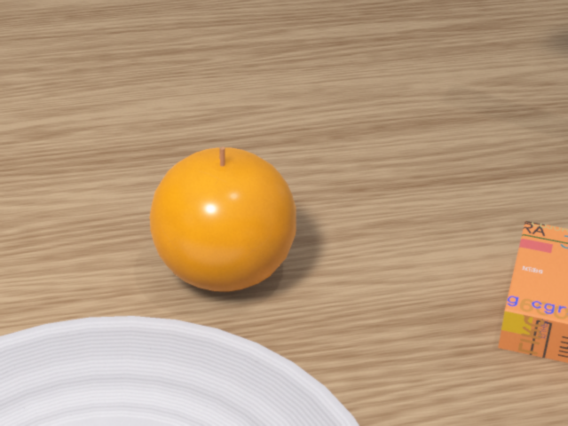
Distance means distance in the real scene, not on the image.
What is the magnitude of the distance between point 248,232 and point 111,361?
0.293ft

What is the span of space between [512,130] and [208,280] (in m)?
0.25

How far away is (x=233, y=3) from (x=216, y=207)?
1.047 feet

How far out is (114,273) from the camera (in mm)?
635

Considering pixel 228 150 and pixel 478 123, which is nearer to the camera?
pixel 228 150

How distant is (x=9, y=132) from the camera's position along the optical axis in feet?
2.41

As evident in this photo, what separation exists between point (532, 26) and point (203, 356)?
1.321ft

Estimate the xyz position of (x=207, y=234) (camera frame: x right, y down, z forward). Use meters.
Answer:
(-0.037, 0.010, 0.581)

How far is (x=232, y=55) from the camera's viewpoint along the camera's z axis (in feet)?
2.65

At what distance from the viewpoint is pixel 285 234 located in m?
0.60

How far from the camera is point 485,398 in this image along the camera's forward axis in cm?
57.0

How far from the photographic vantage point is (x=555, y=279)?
0.60 meters

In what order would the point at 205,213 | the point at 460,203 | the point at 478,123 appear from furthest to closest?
the point at 478,123 > the point at 460,203 > the point at 205,213

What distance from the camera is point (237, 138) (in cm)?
73.4

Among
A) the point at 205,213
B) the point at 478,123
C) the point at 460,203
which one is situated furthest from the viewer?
the point at 478,123

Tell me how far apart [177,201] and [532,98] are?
0.951 ft

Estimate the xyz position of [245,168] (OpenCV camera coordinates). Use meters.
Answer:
(-0.019, -0.022, 0.596)

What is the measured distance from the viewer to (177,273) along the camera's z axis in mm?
604

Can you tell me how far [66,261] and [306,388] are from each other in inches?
6.51

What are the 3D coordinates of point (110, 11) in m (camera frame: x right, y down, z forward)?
(-0.122, -0.142, 0.852)

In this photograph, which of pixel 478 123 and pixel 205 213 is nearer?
pixel 205 213

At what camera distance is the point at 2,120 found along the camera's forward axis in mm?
745

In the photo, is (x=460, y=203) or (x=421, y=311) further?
(x=460, y=203)
